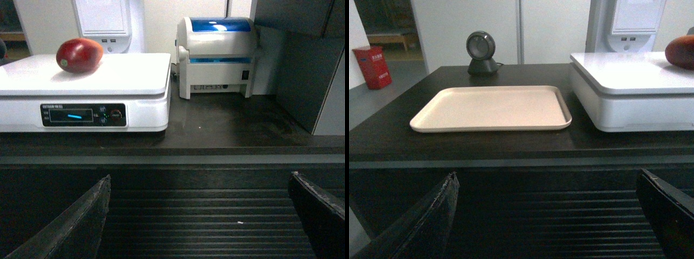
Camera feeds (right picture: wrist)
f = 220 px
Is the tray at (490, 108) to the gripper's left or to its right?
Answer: left
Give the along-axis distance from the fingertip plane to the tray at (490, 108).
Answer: ~14.6in
